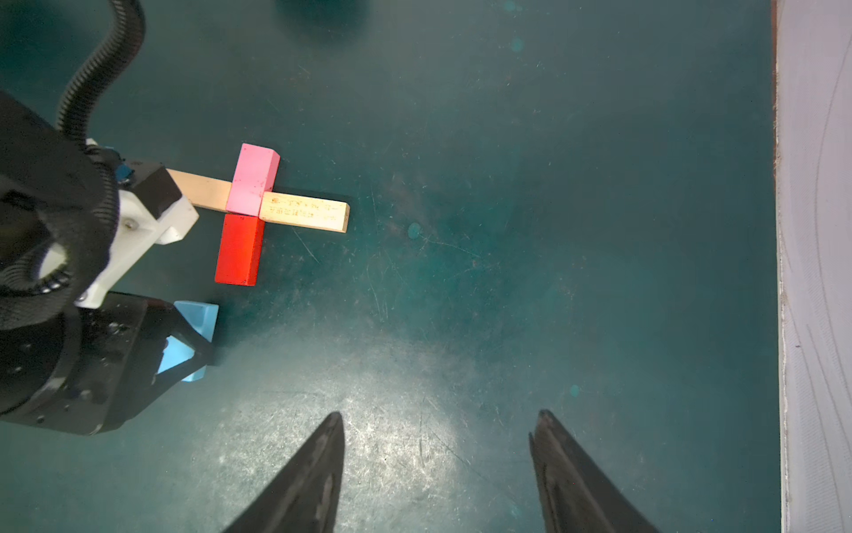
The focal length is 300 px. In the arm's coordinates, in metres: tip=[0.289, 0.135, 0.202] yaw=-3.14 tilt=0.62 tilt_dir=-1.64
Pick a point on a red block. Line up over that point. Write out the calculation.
Red block: pixel (241, 243)
Spot straight below the gripper: (420, 352)
Offset right in the image ≈ -0.167 m
Offset up in the image ≈ 0.091 m
Image right, in the arm's axes = (cos(yaw), sin(yaw)) = (cos(-3.14), sin(-3.14)) = (-1.000, -0.002)
Image up, in the arm's axes = (-sin(yaw), cos(yaw)) = (0.002, -1.000)
Move = offset right × image right + offset up × image up = -0.167 × (-1.000, -0.002) + 0.091 × (0.002, -1.000) = (0.167, -0.091) m
Target = tip + move = (0.289, 0.135) + (0.167, -0.091) = (0.456, 0.044) m
Distance to move = √(0.167² + (-0.091)²) = 0.190 m
Already lined up (within 0.02 m)? 0.190 ≥ 0.02, so no
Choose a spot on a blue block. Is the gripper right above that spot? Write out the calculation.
Blue block: pixel (199, 313)
Spot straight below the gripper: (420, 352)
Offset right in the image ≈ -0.193 m
Offset up in the image ≈ 0.031 m
Image right, in the arm's axes = (cos(yaw), sin(yaw)) = (cos(-3.14), sin(-3.14)) = (-1.000, -0.002)
Image up, in the arm's axes = (-sin(yaw), cos(yaw)) = (0.002, -1.000)
Move = offset right × image right + offset up × image up = -0.193 × (-1.000, -0.002) + 0.031 × (0.002, -1.000) = (0.193, -0.031) m
Target = tip + move = (0.289, 0.135) + (0.193, -0.031) = (0.482, 0.104) m
Distance to move = √(0.193² + (-0.031)²) = 0.195 m
Lined up (within 0.02 m)? 0.195 ≥ 0.02, so no
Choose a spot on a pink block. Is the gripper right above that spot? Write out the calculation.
Pink block: pixel (258, 161)
Spot straight below the gripper: (420, 352)
Offset right in the image ≈ -0.157 m
Offset up in the image ≈ 0.164 m
Image right, in the arm's axes = (cos(yaw), sin(yaw)) = (cos(-3.14), sin(-3.14)) = (-1.000, -0.002)
Image up, in the arm's axes = (-sin(yaw), cos(yaw)) = (0.002, -1.000)
Move = offset right × image right + offset up × image up = -0.157 × (-1.000, -0.002) + 0.164 × (0.002, -1.000) = (0.157, -0.164) m
Target = tip + move = (0.289, 0.135) + (0.157, -0.164) = (0.446, -0.029) m
Distance to move = √(0.157² + (-0.164)²) = 0.227 m
Lined up (within 0.02 m)? 0.227 ≥ 0.02, so no
